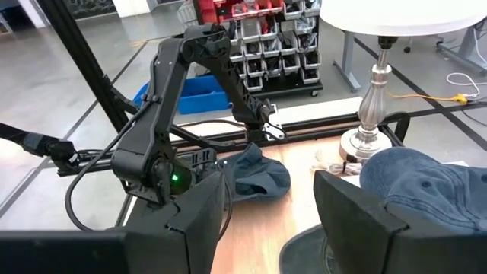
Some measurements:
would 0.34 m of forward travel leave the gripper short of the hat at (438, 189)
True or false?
False

